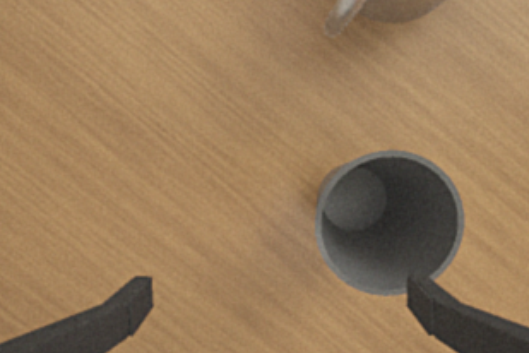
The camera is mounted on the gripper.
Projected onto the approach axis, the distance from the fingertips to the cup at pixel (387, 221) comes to 106 millimetres.
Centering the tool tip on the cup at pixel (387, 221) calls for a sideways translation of 73 millimetres right.
